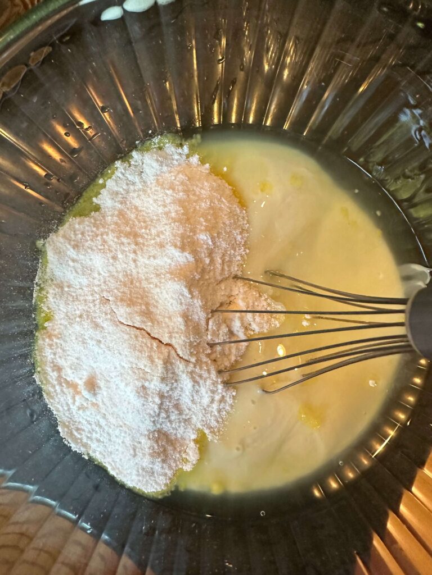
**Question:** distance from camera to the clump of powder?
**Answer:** Roughly 236 millimeters.

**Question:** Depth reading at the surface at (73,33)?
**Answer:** Roughly 239 millimeters.

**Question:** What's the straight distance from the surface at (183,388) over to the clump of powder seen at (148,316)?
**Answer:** Roughly 31 millimeters.

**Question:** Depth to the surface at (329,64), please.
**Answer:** Roughly 259 millimeters.

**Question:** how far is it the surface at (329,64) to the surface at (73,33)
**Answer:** Roughly 106 millimeters.

